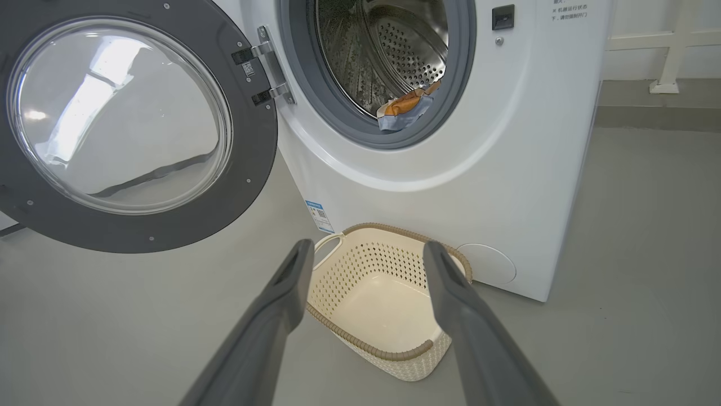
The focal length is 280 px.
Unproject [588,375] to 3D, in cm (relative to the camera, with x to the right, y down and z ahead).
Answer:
(32.5, 24.8, 37.5)

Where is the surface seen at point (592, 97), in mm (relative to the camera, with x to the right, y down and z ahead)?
(230, -102, 265)

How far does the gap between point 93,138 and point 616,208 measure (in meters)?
1.00

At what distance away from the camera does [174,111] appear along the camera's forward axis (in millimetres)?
449

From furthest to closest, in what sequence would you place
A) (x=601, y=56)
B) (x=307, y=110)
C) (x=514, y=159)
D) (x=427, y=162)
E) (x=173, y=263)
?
(x=173, y=263) > (x=307, y=110) > (x=427, y=162) > (x=514, y=159) > (x=601, y=56)

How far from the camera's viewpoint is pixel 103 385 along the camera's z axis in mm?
561

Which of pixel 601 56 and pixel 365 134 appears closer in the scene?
pixel 601 56

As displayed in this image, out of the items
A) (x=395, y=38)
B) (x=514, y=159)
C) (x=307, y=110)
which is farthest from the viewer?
(x=395, y=38)

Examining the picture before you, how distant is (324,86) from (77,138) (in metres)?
0.40

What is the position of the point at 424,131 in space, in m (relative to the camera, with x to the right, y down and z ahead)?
(0.100, -0.107, 0.421)

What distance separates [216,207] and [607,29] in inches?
24.03

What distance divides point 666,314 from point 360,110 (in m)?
0.62

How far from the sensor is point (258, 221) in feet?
3.16

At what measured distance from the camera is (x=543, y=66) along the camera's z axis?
27.4 cm

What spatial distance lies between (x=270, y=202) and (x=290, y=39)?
67.8 cm

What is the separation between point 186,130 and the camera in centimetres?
46.8

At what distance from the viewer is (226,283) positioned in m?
0.74

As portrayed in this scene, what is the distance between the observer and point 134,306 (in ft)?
2.49

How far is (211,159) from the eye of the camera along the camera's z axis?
0.50 metres

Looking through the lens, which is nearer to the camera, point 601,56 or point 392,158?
point 601,56

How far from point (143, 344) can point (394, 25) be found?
3.154ft

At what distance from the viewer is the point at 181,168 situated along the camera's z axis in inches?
19.03

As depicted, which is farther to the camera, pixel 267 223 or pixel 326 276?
pixel 267 223
